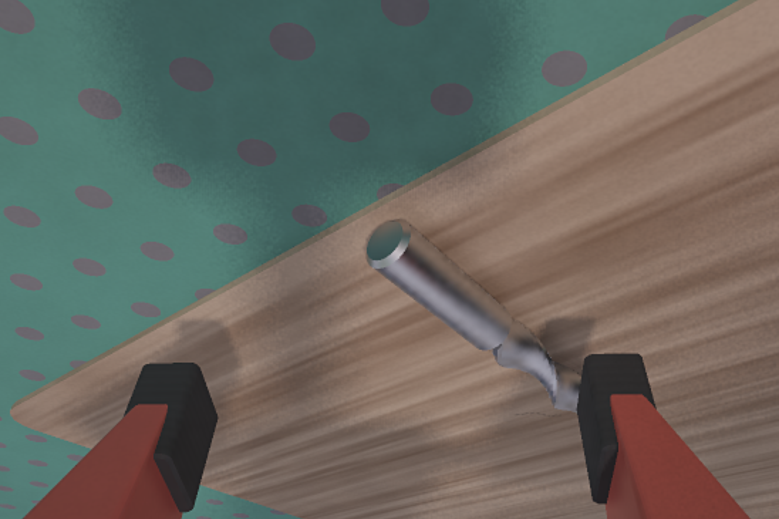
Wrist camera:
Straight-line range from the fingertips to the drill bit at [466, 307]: 0.018 metres.
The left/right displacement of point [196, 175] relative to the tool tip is 0.030 metres to the left.
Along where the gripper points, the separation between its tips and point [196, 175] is 0.017 metres.
